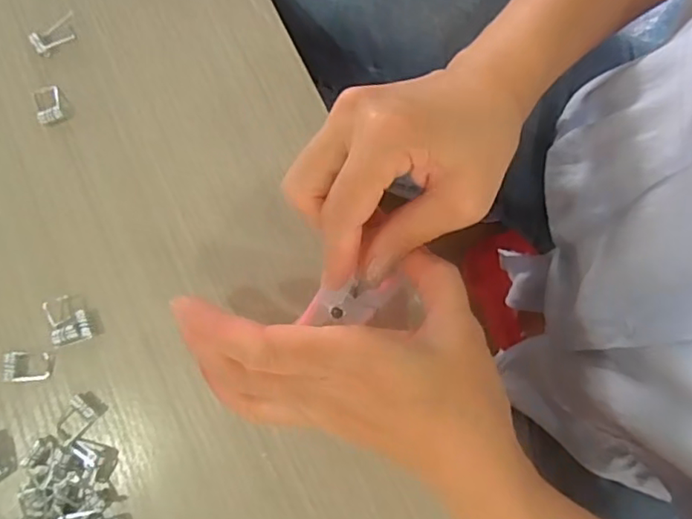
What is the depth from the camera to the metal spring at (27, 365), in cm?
29.5
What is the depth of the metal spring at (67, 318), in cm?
29.9
